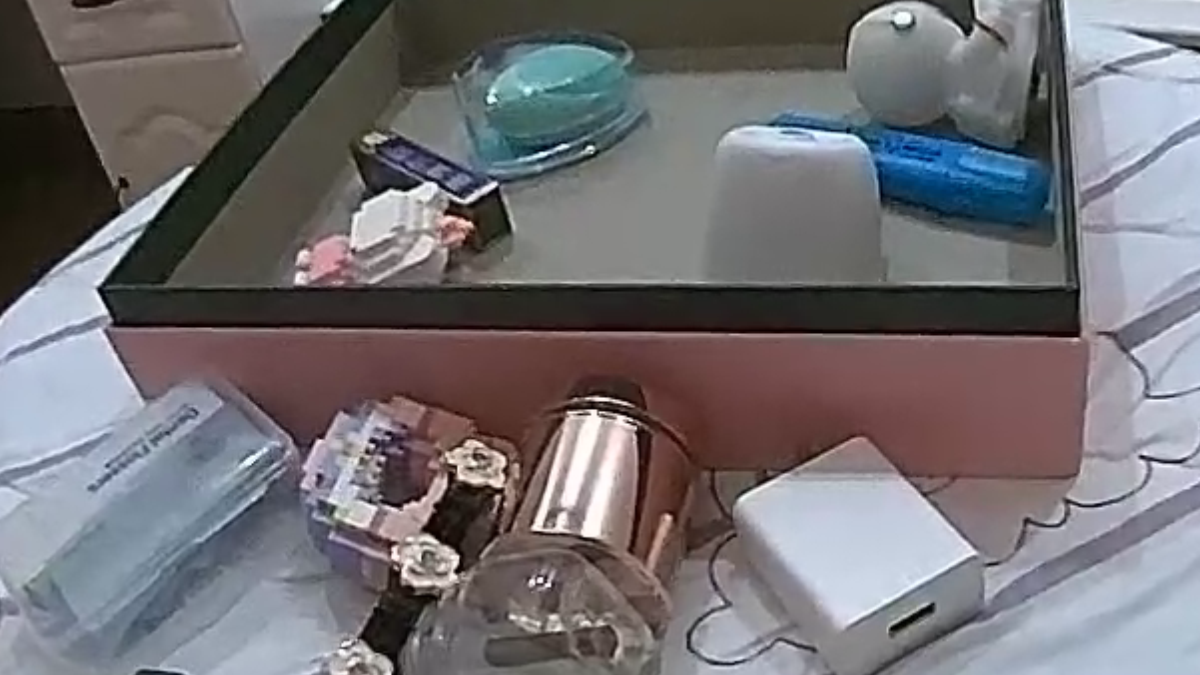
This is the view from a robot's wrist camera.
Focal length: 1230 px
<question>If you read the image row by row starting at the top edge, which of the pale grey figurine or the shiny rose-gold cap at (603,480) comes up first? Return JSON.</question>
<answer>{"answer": "the pale grey figurine"}</answer>
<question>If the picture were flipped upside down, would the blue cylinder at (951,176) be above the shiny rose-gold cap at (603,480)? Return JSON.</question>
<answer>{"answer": "no"}</answer>
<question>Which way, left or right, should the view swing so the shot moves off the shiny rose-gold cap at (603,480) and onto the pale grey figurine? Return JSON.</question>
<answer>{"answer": "right"}</answer>
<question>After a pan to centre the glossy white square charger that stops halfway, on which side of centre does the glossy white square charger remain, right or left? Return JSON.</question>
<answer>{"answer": "right"}</answer>
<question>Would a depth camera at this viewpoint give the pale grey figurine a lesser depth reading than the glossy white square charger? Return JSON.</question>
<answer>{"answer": "no"}</answer>
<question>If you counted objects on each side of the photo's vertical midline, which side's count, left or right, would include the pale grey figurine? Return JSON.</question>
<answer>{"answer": "right"}</answer>
